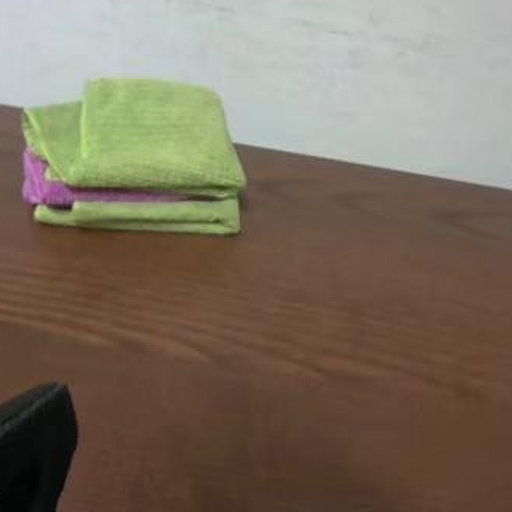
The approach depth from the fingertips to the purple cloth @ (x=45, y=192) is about 0.289 m.
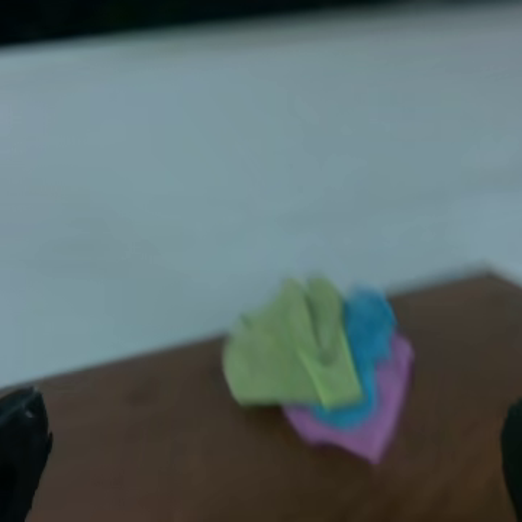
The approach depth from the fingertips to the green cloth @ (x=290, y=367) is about 0.295 m.
